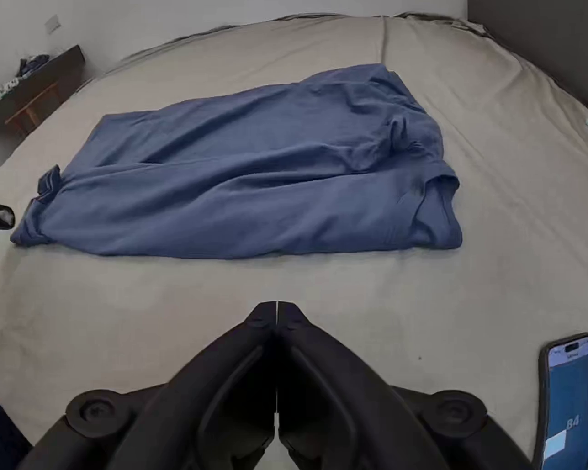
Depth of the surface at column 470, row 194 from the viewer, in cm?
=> Maybe 23.6 centimeters.
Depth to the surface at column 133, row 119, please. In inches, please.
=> It's roughly 16.7 inches from the lens.
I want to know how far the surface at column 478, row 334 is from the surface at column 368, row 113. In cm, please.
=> Estimated: 29.1 centimeters.
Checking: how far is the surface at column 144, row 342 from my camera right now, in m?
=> Roughly 0.190 meters from the viewpoint.
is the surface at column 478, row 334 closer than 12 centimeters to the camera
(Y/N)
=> N
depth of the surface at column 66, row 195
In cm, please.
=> Maybe 30.4 centimeters.
